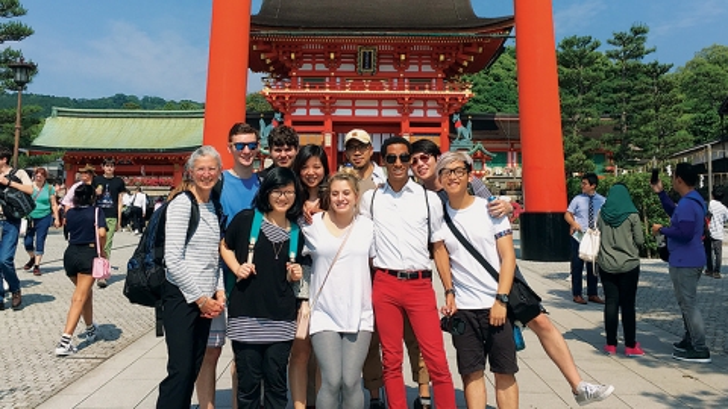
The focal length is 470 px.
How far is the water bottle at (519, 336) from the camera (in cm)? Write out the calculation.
Endpoints: (515, 322), (521, 350)
True size ≈ 17.3 cm
Apparent size = √((521 - 515)² + (350 - 322)²) = 29 px
Distance from the camera = focal length × true size / apparent size = 470 × 17.3 / 29 = 280.4 cm
